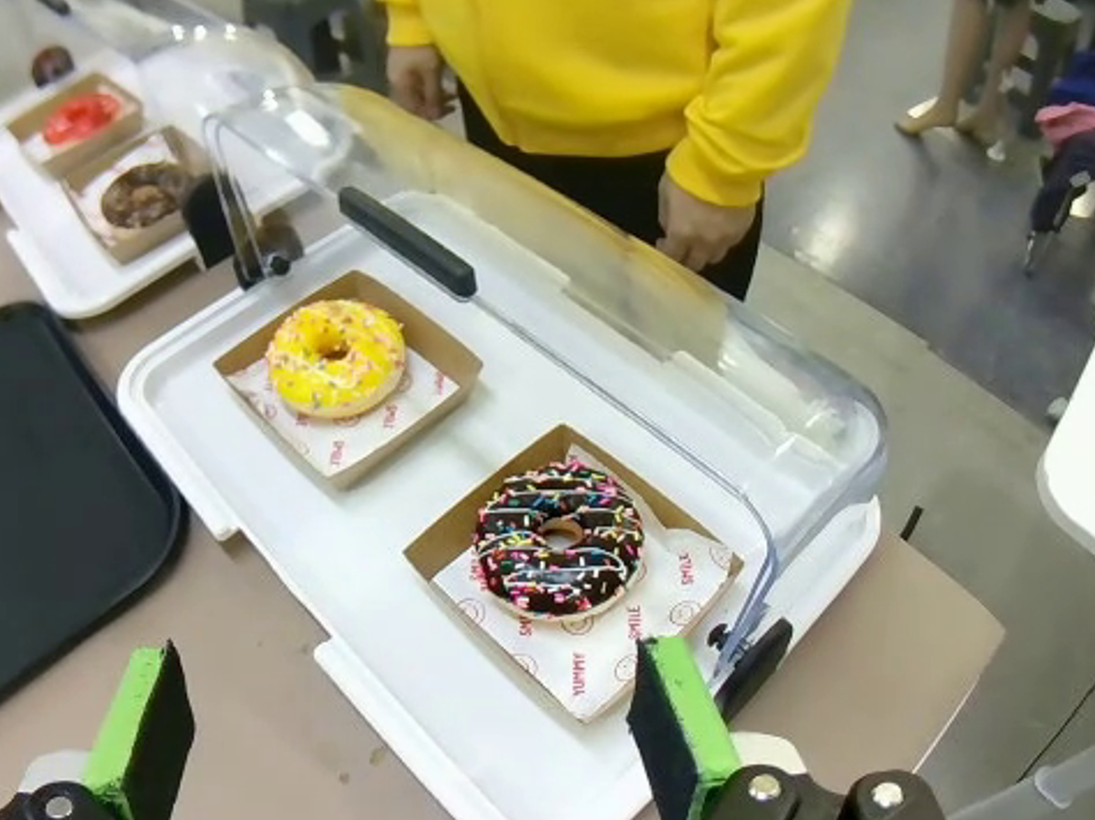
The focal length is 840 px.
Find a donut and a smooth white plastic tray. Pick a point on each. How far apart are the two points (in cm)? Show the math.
Donut: pixel (571, 500), depth ≈ 46.0 cm
Smooth white plastic tray: pixel (458, 714), depth ≈ 42.3 cm
Difference across the image ≈ 12.8 cm
Depth difference = 46.0 - 42.3 = 3.7 cm
Distance = √(difference across the image² + depth difference²) = √(12.8² + 3.7²) = 13.3 cm
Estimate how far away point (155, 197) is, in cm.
70.9
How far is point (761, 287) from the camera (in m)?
1.753
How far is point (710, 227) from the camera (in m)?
0.667
